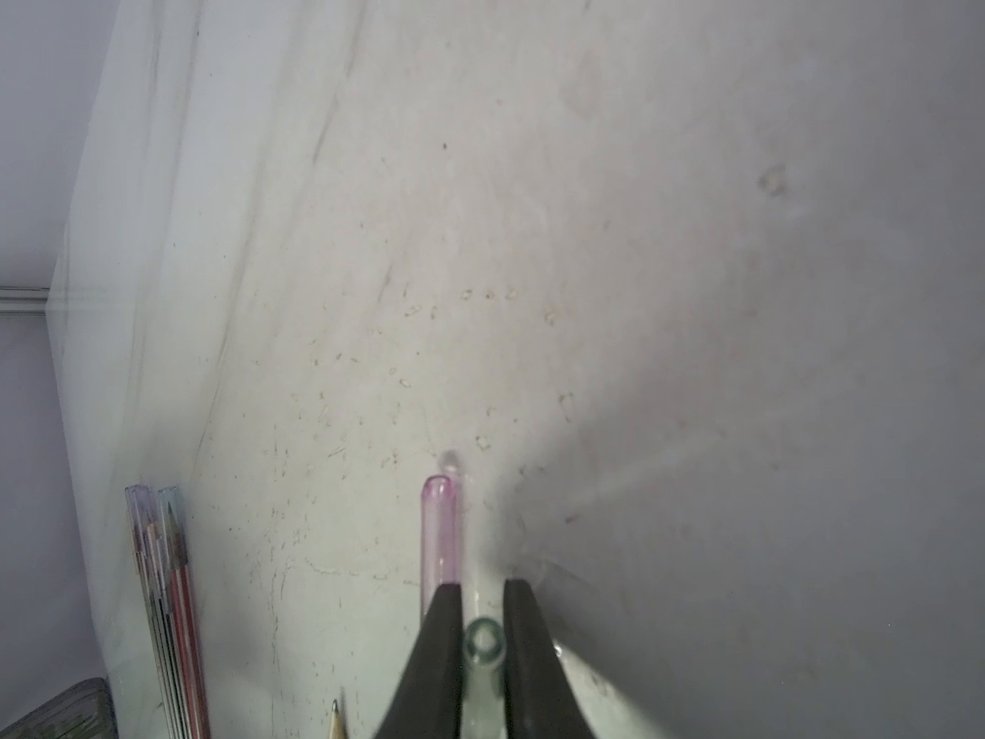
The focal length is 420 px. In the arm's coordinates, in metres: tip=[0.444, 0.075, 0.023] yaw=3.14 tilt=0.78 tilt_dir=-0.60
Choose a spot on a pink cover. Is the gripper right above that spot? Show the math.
Pink cover: pixel (437, 532)
Spot straight below the gripper: (504, 587)
Error right in the image ≈ -0.015 m
Error up in the image ≈ 0.011 m
Image right, in the arm's axes = (cos(yaw), sin(yaw)) = (cos(3.14), sin(3.14)) = (-1.000, 0.002)
Image up, in the arm's axes = (-sin(yaw), cos(yaw)) = (-0.002, -1.000)
Move = error right × image right + error up × image up = -0.015 × (-1.000, 0.002) + 0.011 × (-0.002, -1.000) = (0.015, -0.011) m
New position = tip + move = (0.444, 0.075) + (0.015, -0.011) = (0.459, 0.064) m
Length of the move = √(0.015² + (-0.011)²) = 0.019 m
Lined up (within 0.02 m)? 0.019 < 0.02, so yes
